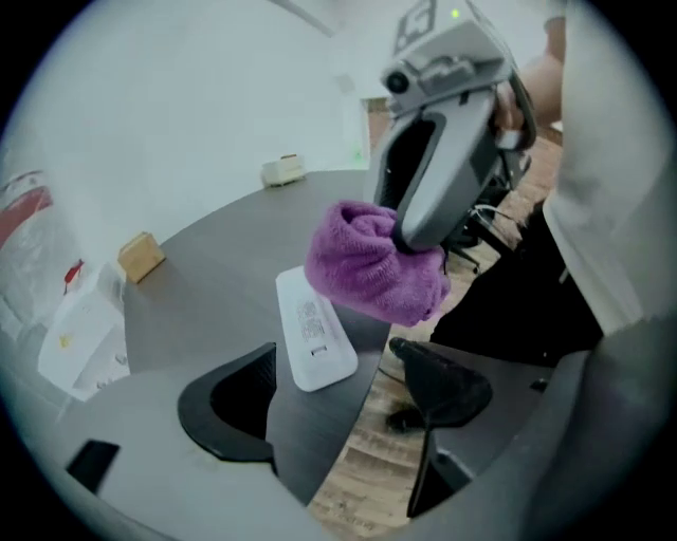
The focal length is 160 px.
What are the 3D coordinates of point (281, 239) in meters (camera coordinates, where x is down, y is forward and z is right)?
(-0.054, 0.289, -0.114)

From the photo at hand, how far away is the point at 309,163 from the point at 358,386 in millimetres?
1282

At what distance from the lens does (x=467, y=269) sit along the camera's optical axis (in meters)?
1.170

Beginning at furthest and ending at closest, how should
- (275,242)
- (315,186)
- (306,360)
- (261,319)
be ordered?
(315,186) > (275,242) > (261,319) > (306,360)

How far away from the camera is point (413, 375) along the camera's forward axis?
0.206 ft

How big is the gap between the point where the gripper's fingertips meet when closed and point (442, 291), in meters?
0.079

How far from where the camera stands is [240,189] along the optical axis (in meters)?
0.672

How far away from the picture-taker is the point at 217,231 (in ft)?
1.227

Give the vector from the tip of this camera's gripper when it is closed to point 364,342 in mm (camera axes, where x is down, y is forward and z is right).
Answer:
(13, 21, 12)

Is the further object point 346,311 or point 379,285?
point 346,311

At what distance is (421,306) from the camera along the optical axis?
0.103 m

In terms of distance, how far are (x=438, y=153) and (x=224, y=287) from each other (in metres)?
0.275

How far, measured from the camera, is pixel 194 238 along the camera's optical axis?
1.226 feet

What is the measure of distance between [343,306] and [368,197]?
108 mm

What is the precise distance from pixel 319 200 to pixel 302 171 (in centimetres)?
48.8

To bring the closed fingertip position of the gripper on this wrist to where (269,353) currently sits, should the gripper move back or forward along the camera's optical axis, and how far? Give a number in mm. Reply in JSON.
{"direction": "back", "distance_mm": 39}

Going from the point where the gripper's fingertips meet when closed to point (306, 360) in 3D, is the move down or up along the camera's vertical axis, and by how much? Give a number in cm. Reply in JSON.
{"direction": "down", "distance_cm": 2.6}

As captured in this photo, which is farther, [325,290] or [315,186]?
[315,186]

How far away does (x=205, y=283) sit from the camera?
0.209m

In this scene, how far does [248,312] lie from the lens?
165 mm

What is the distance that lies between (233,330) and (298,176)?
859mm

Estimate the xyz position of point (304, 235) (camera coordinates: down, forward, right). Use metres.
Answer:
(-0.061, 0.293, -0.071)

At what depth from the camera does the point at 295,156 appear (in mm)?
715

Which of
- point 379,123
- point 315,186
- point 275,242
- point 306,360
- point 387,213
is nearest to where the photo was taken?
point 387,213

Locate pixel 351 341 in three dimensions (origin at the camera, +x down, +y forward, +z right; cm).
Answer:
(6.6, 13.3, 0.9)

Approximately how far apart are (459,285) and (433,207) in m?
1.317

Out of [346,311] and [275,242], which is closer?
[346,311]
